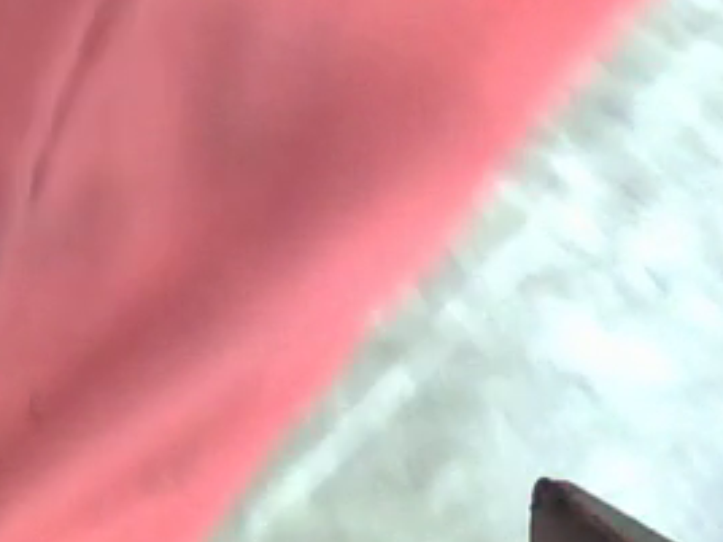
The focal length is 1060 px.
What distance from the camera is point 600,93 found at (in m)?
0.266

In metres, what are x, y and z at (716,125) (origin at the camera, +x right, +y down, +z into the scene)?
(0.094, -0.038, 0.297)

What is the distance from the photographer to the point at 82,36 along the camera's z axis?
18.7 centimetres

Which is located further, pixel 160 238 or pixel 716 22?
pixel 716 22

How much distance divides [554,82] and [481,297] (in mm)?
59

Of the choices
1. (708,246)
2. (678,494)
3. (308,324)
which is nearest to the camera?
(308,324)

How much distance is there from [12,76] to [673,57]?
165 millimetres

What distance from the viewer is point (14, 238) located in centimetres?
19.9

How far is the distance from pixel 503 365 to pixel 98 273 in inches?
5.20

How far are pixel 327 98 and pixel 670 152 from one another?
0.369ft

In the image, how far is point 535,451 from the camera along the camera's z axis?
335 mm

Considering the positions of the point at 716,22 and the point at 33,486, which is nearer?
the point at 33,486

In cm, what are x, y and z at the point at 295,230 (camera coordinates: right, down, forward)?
(-1.5, -0.9, 23.6)

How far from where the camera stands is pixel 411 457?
303 mm

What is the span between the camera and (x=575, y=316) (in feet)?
1.011

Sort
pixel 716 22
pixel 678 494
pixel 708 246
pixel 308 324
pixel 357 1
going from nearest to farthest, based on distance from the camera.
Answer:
pixel 357 1, pixel 308 324, pixel 716 22, pixel 708 246, pixel 678 494

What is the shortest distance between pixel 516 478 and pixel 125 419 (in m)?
0.148

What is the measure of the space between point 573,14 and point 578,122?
0.029 m

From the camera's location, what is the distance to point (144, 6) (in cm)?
19.1

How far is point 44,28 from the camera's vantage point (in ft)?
0.599

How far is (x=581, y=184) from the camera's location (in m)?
0.280

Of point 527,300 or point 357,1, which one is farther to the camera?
point 527,300

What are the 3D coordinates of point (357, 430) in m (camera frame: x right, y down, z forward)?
(-0.001, 0.043, 0.284)
